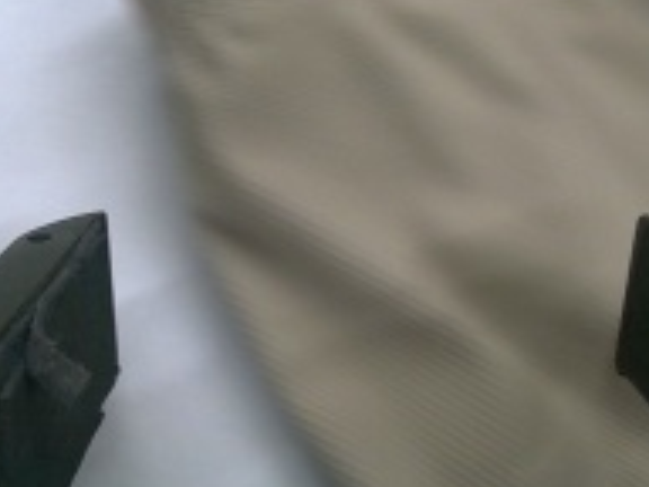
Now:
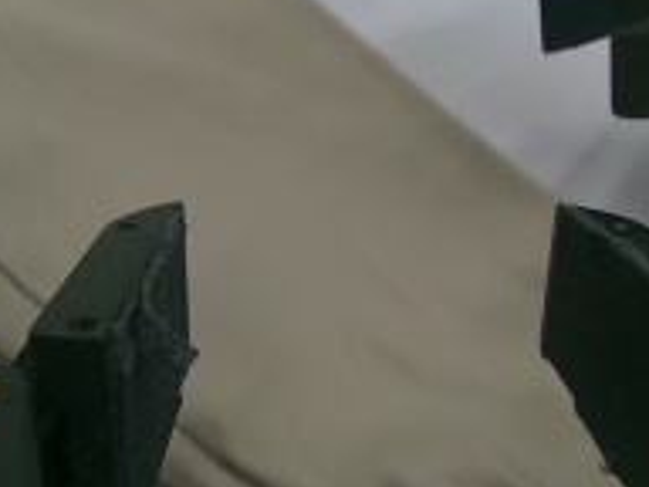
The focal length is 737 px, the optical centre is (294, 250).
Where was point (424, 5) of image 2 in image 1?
out of view
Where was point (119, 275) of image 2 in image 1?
on the gripper
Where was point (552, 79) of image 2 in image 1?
out of view
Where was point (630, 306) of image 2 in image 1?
on the gripper
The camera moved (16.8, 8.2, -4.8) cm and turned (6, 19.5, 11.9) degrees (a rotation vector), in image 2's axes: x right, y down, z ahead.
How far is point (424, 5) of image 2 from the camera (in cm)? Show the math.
Match in image 1: out of view, so can't triangulate
Estimated depth ≈ 31.9 cm
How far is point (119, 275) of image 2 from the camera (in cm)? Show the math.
Match in image 1: it moves with the camera, so can't triangulate
Estimated depth ≈ 8.5 cm
